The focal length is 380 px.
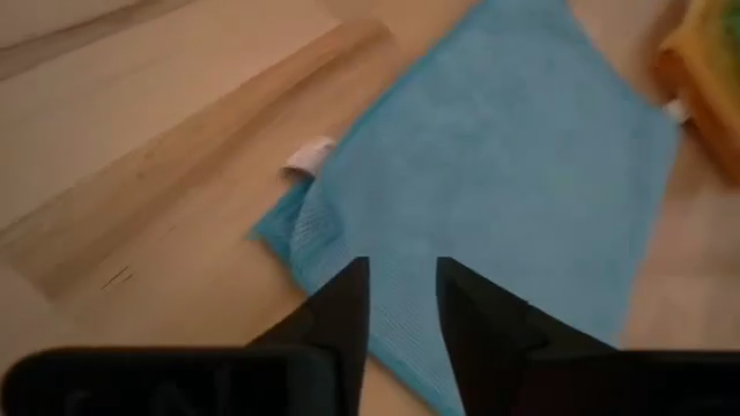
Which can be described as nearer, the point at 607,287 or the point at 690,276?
the point at 607,287

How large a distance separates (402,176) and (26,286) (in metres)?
0.154

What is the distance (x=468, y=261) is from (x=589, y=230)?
0.346 ft

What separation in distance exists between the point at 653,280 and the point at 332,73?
0.865 ft

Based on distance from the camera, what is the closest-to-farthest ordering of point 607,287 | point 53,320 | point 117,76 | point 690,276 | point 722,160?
point 53,320
point 117,76
point 607,287
point 690,276
point 722,160

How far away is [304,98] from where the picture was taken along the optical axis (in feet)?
0.589

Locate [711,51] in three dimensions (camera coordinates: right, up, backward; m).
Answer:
(0.288, 0.137, -0.316)

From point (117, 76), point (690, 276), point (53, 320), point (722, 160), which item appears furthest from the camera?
point (722, 160)

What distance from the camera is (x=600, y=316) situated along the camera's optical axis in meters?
0.233

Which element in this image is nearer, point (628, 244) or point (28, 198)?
point (28, 198)

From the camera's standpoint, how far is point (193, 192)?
0.149 metres

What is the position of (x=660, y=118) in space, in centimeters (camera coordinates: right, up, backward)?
(25.2, 8.2, -32.4)

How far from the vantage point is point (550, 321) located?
0.067 meters

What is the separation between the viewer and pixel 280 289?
0.155m

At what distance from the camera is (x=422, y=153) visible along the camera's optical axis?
0.202 m

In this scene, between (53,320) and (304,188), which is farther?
(304,188)

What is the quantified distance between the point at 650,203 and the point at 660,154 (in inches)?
2.17

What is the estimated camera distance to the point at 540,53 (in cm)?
26.9

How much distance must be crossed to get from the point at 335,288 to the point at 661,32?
0.451 metres

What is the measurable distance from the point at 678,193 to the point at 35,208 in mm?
413

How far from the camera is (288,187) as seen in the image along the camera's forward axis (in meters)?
0.166

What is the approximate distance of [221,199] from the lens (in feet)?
0.501

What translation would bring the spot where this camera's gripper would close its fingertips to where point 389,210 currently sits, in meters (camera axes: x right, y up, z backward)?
(-0.002, 0.020, -0.075)

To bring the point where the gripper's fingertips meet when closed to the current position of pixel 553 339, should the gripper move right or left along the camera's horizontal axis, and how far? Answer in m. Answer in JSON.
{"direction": "right", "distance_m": 0.019}

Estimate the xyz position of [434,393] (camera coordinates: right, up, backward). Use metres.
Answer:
(0.028, -0.084, -0.173)

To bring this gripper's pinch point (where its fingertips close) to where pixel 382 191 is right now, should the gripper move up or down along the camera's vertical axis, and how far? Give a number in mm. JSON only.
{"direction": "up", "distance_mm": 29}

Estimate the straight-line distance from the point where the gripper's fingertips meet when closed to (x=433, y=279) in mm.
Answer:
81
